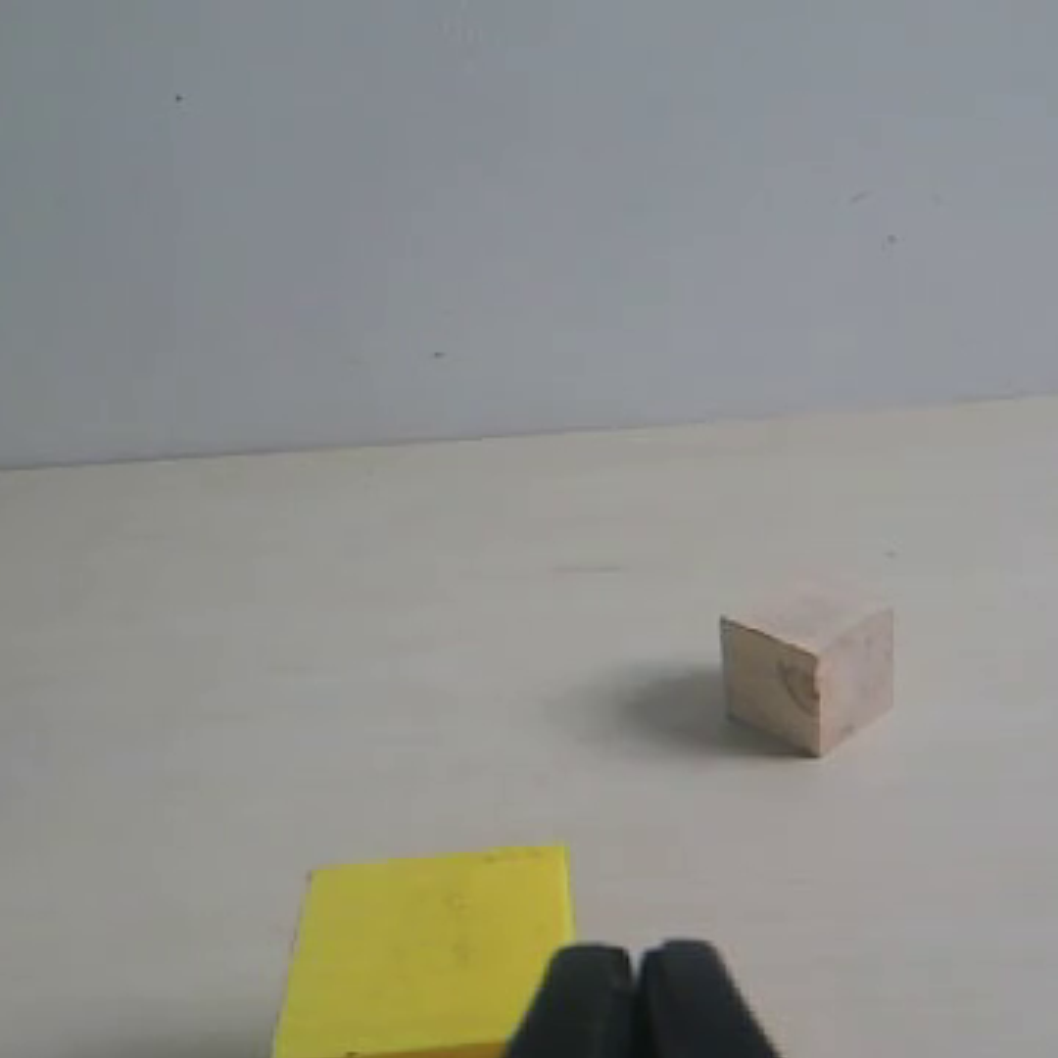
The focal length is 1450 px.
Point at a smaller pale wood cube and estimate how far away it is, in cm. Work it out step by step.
Position in the image: (803, 659)
Edge pixels: (724, 671), (891, 671)
Size in the image = 891 - 724 = 167 px
Actual size ≈ 5.4 cm
Distance from the camera = focal length × actual size / size in the image = 1450 × 5.4 / 167 = 46.9 cm
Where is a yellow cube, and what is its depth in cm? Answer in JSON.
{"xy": [424, 953], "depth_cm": 31.1}
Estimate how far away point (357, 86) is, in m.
0.617
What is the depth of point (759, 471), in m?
0.636
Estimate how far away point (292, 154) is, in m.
0.633
